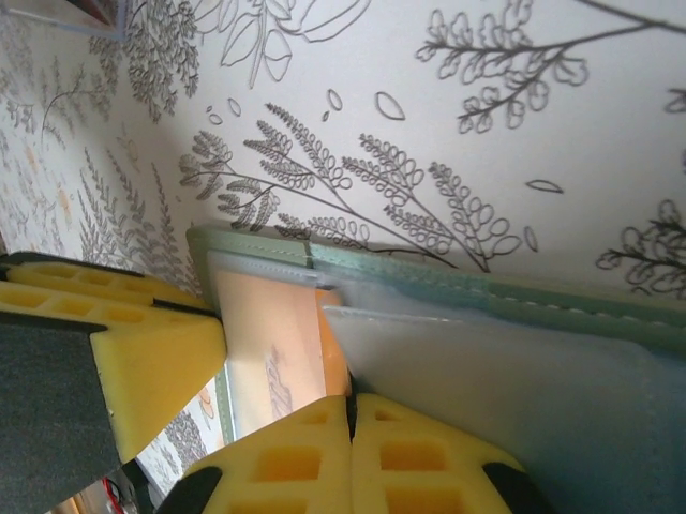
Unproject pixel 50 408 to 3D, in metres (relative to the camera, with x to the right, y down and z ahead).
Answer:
(-0.068, 0.035, 0.095)

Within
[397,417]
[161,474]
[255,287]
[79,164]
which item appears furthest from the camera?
[161,474]

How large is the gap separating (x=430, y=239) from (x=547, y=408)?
0.032 metres

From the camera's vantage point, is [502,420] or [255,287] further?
[255,287]

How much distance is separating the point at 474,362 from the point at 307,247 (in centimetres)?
4.6

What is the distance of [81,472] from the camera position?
10.0 cm

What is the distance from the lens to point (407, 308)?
7.7 cm

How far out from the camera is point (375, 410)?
81 mm

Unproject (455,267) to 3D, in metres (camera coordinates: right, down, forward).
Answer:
(0.019, 0.002, 0.072)

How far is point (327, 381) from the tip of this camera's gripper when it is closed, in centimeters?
0.9

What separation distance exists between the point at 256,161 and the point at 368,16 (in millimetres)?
45

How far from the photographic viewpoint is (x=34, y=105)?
9.05 inches

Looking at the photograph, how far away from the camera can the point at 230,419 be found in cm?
15.3

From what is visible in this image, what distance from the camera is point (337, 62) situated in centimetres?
7.7

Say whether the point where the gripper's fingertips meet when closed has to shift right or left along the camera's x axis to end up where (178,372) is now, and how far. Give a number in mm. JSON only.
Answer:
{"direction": "left", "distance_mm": 47}

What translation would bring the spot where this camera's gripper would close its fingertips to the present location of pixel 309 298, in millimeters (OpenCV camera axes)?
(-10, -26, 1)

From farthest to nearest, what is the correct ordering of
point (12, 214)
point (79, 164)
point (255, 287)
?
1. point (12, 214)
2. point (79, 164)
3. point (255, 287)

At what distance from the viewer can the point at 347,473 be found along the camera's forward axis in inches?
2.38

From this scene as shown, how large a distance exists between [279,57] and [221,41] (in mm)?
22

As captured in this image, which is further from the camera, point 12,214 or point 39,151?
point 12,214

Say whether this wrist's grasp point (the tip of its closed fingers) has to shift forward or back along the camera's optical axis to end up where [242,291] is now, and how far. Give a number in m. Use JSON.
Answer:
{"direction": "forward", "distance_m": 0.022}

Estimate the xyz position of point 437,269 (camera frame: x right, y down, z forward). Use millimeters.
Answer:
(16, 2, 74)

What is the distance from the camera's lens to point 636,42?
47mm

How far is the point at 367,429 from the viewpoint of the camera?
0.073 m

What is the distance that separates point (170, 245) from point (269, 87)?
0.085 m

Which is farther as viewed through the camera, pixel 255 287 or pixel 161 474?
pixel 161 474

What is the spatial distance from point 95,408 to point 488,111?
105mm
